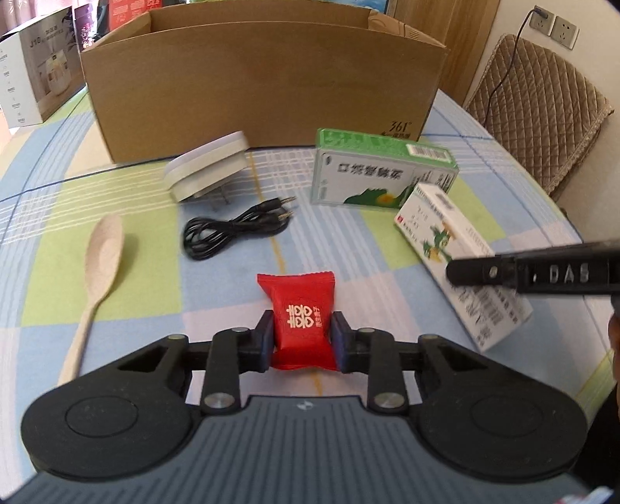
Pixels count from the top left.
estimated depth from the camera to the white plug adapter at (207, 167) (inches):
7.3
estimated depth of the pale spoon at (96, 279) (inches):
6.4
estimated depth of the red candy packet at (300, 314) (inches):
5.7
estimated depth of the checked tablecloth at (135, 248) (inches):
7.5
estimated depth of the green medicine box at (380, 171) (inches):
8.2
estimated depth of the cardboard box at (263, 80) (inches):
8.3
